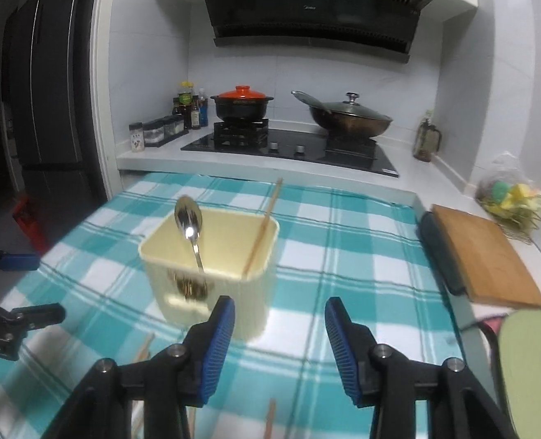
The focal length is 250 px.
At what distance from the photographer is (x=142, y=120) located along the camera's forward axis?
0.913 m

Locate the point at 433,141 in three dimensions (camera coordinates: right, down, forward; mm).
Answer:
(705, -352, 902)

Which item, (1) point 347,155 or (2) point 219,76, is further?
(2) point 219,76

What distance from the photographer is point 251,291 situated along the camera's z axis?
0.262m

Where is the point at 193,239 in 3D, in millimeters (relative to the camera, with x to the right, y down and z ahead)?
(-113, 28, 358)

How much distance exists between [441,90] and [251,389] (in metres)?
1.288

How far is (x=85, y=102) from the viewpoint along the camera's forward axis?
0.641 metres

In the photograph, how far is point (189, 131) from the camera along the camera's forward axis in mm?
1143

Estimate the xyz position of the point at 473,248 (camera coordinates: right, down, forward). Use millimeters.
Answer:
(397, 50, 376)

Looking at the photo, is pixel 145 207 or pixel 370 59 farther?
pixel 370 59

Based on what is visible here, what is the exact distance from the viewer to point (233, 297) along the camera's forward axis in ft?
0.863

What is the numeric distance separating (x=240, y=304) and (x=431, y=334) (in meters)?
0.301

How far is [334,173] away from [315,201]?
4.66 inches

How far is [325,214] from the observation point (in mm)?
609

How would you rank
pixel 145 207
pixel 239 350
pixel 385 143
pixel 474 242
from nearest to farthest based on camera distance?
pixel 239 350 → pixel 474 242 → pixel 145 207 → pixel 385 143

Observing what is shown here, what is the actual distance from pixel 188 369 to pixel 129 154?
963 millimetres

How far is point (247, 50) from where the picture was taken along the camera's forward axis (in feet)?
3.412

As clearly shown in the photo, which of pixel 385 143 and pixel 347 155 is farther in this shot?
pixel 385 143

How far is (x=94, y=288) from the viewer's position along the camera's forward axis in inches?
14.34

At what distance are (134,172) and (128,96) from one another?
31.2 centimetres

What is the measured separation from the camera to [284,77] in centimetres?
107.9

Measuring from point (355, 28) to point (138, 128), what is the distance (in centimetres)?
94.2

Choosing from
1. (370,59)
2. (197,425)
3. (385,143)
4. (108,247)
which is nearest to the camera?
(197,425)
